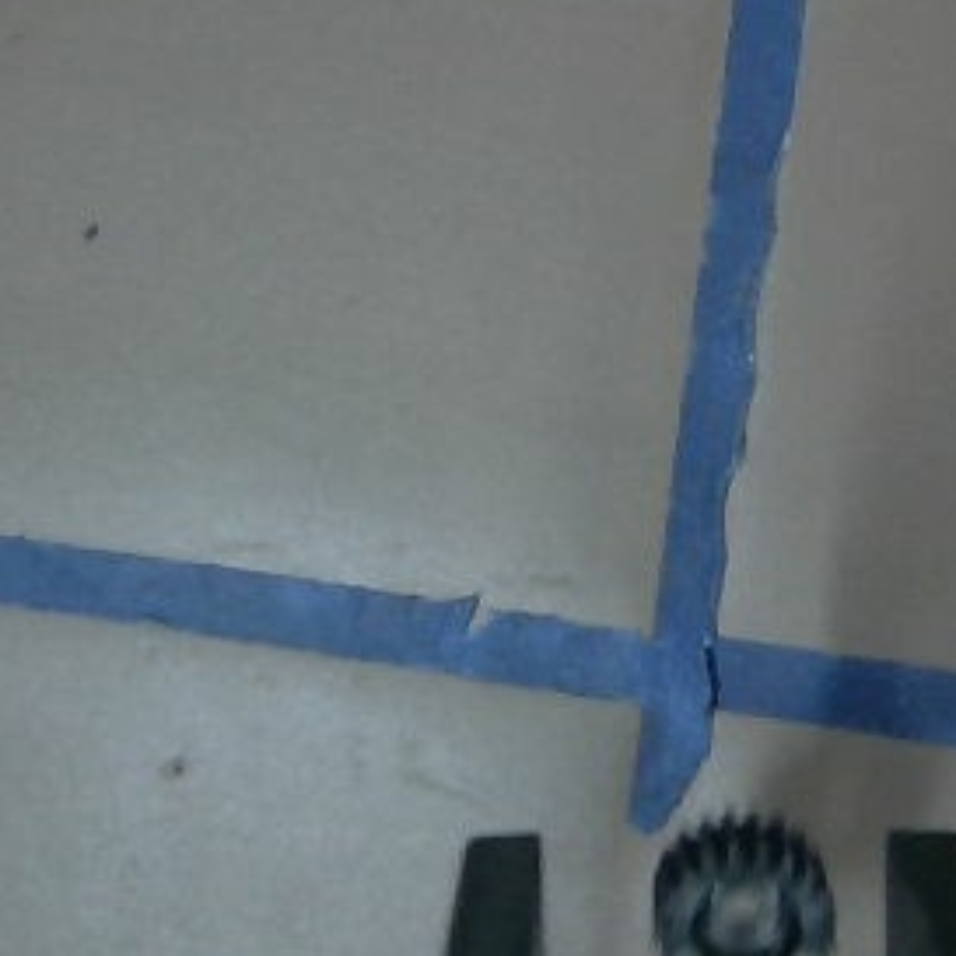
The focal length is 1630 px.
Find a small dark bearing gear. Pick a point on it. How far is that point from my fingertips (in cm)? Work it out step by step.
Where the fingertips would meet: pixel (711, 933), depth ≈ 16.0 cm
Small dark bearing gear: pixel (744, 905), depth ≈ 21.2 cm
Ahead = object depth − fingertip depth = 21.2 − 16.0 = 5.2 cm
Right of the fingertips ≈ 0.8 cm
Down from the fingertips ≈ 1.5 cm
Straight-line distance = √(ahead² + right² + down²) = √(5.2² + 0.8² + 1.5²) = 5.5 cm
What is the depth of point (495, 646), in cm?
22.6
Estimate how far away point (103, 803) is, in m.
0.235
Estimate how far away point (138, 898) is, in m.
0.234
